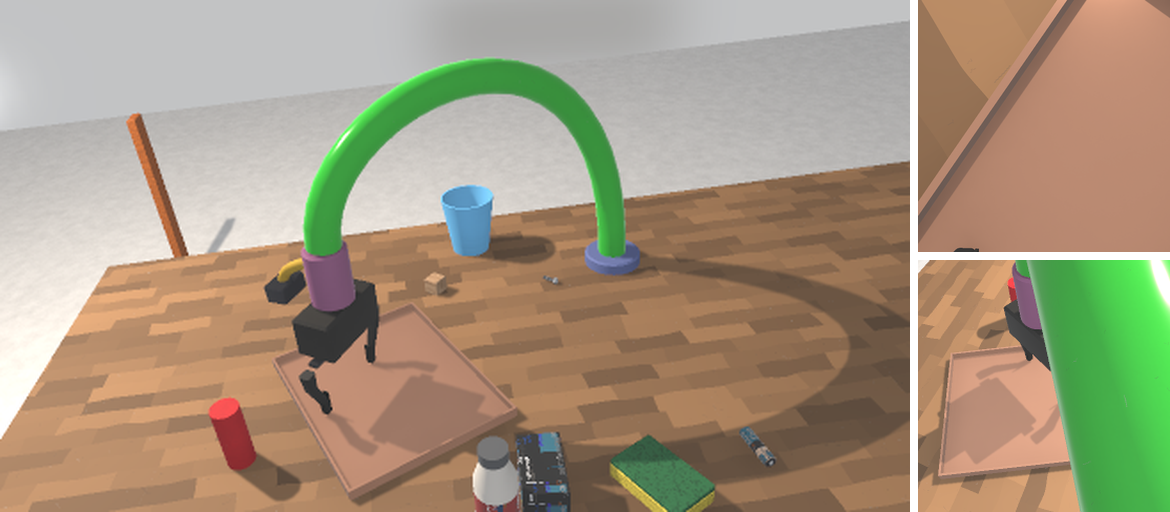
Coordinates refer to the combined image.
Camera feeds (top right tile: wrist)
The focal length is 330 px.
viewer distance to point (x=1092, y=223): 5.7 inches
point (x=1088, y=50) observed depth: 5.6 inches
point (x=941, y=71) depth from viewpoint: 6.0 inches
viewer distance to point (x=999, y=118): 5.8 inches
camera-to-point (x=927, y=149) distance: 6.1 inches
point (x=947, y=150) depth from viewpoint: 6.0 inches
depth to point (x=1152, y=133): 5.6 inches
